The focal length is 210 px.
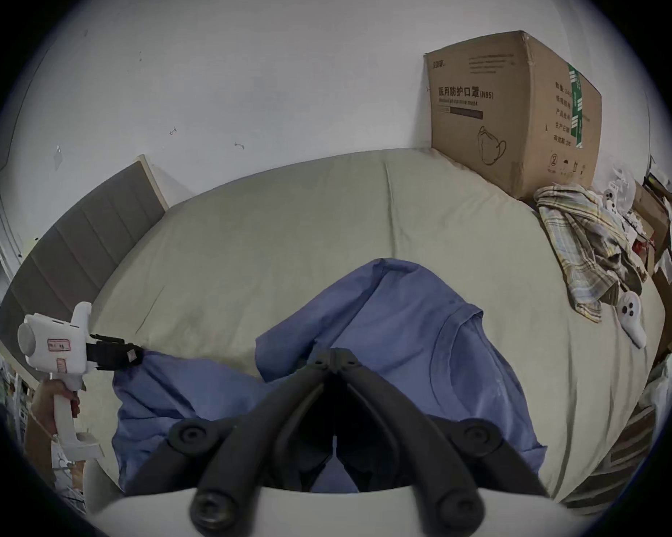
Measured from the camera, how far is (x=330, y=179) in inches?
24.03

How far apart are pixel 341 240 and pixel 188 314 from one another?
0.300 m

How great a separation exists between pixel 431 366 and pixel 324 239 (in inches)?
10.84

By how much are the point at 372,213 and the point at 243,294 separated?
29.3 centimetres

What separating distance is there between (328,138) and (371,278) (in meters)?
0.834

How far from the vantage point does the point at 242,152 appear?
81.8cm

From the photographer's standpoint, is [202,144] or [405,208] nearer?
[405,208]

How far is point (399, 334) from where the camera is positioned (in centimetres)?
20.1

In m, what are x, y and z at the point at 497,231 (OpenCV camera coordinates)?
(0.316, -0.070, 0.318)

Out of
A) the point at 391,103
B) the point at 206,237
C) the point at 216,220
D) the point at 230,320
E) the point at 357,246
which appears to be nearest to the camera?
the point at 230,320

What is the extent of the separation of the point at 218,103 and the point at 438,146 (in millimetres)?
1040

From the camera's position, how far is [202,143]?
0.747 metres

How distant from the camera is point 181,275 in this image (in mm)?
376

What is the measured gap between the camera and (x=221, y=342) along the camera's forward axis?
9.64 inches

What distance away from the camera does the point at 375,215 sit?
40.7cm

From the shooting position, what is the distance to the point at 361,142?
837 millimetres

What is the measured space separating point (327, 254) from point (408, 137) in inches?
33.63

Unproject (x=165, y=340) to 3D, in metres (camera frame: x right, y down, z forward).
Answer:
(-0.287, 0.123, 0.255)

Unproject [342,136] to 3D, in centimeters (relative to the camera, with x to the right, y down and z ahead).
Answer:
(3.0, -60.1, 81.5)

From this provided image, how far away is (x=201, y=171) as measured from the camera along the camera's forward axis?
0.844 metres

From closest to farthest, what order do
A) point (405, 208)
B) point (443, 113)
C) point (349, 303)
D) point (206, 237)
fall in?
point (349, 303)
point (405, 208)
point (206, 237)
point (443, 113)

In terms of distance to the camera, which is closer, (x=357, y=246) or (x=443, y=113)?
(x=357, y=246)
